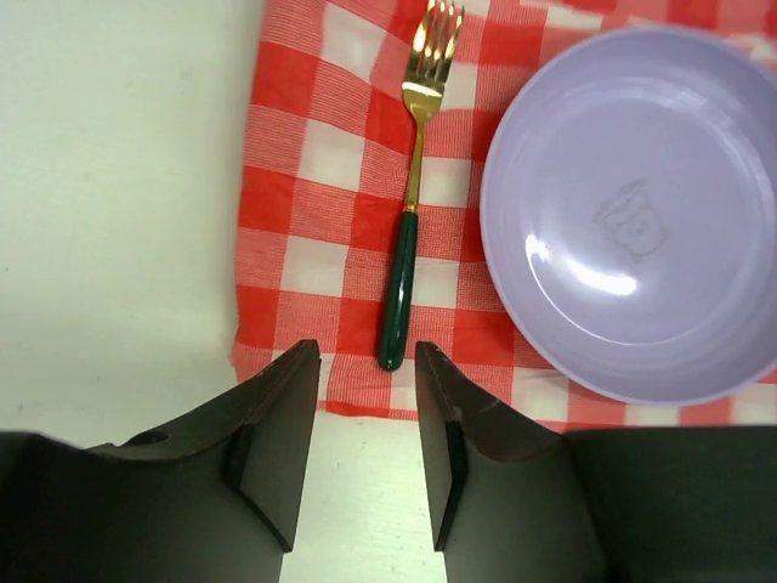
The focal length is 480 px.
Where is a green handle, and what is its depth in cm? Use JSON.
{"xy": [403, 266], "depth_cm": 24.0}
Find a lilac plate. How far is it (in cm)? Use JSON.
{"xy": [627, 205], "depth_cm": 26.7}
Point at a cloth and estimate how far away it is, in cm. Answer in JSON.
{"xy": [330, 130], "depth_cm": 22.5}
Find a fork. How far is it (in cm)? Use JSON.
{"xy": [435, 39], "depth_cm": 24.6}
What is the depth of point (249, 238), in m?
0.223
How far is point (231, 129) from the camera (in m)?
0.253
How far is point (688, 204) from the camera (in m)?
0.271
